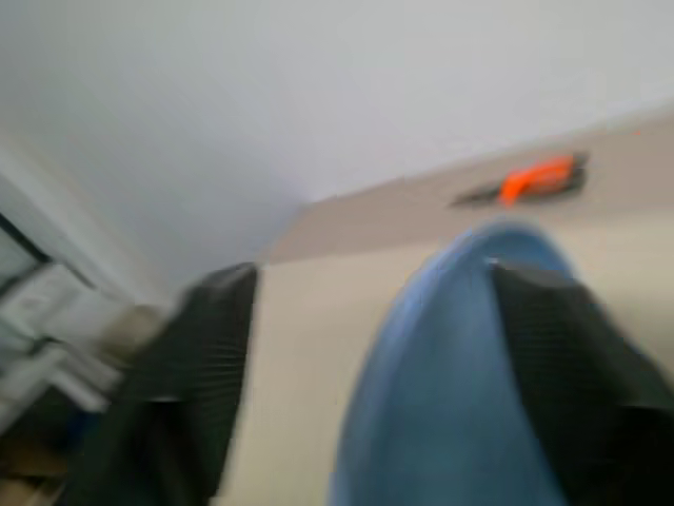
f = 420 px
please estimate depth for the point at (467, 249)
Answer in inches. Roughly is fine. 4 inches.
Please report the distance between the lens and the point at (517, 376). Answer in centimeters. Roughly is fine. 9 centimeters.
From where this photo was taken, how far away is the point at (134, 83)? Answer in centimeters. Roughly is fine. 85 centimeters.
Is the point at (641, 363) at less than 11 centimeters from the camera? Yes.
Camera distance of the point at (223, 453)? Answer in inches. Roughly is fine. 3 inches.
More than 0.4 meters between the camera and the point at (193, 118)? Yes.
